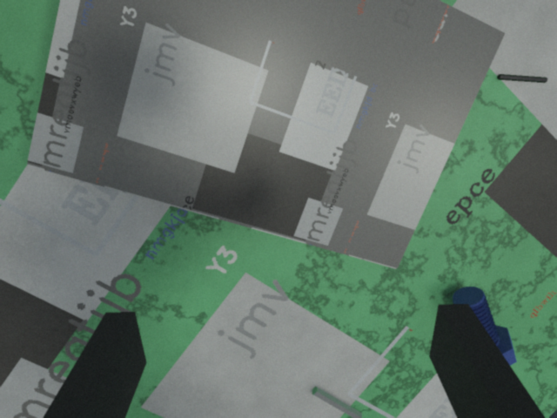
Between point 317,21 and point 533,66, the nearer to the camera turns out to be point 317,21.
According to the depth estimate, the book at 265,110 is 0.203 m from the camera.
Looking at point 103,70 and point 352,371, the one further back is point 352,371.
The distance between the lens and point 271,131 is 0.207 m.
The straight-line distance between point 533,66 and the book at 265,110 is 0.161 m.
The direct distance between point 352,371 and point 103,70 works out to 0.240 m.
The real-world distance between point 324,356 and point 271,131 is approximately 0.156 m.
